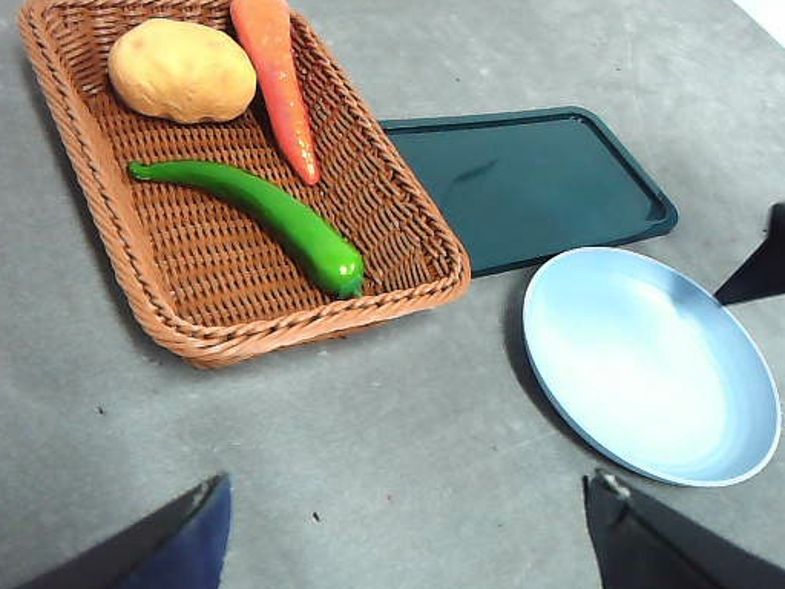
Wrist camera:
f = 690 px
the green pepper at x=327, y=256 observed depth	41 cm.
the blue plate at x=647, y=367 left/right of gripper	Right.
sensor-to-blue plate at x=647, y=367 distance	51 cm.
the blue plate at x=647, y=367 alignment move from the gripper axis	Right 17 cm; down 12 cm.
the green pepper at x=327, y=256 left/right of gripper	Left.
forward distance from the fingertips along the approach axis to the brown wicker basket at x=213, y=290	28 cm.
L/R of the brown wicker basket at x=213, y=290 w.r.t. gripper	Left.
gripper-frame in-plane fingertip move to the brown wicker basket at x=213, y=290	Left 12 cm; down 4 cm.
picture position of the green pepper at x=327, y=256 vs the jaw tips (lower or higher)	Higher.
